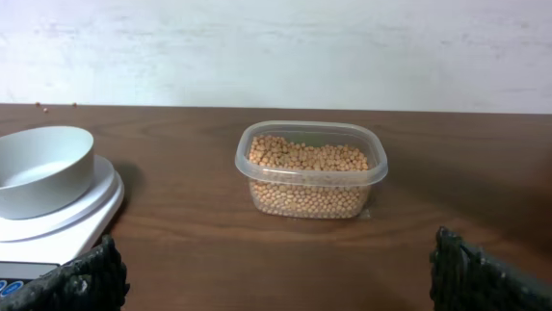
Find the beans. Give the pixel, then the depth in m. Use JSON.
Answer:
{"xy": [309, 159], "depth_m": 0.360}

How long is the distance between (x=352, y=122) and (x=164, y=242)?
1.246ft

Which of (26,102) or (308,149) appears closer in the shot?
(308,149)

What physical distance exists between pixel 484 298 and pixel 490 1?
2.026 ft

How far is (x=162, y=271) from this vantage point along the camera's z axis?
11.38 inches

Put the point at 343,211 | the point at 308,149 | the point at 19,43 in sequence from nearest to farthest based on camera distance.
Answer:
the point at 343,211, the point at 308,149, the point at 19,43

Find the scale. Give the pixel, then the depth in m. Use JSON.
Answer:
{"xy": [81, 221], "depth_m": 0.308}

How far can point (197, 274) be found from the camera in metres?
0.286

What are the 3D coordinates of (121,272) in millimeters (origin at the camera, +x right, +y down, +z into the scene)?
(-48, 36, 96)

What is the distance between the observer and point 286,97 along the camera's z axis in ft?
1.993

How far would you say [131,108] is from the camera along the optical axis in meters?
0.618

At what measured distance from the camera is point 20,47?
22.31 inches

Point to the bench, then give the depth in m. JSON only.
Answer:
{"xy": [448, 178], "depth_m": 0.416}

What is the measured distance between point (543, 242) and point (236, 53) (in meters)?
0.506

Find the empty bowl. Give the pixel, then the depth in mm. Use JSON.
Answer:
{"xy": [29, 168], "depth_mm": 343}

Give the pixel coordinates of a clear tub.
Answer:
[310,199]

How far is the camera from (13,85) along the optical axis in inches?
23.71

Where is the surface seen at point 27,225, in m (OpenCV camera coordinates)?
(-0.229, 0.065, 0.281)

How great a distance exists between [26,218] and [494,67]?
72.6 centimetres

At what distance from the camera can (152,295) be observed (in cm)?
26.8

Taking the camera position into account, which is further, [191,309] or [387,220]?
[387,220]

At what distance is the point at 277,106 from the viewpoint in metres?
0.617
